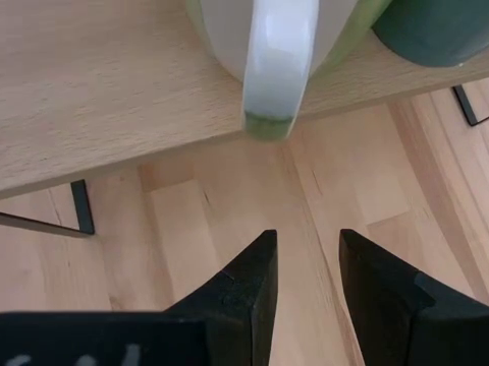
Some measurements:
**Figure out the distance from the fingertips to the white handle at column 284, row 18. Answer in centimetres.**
6.7

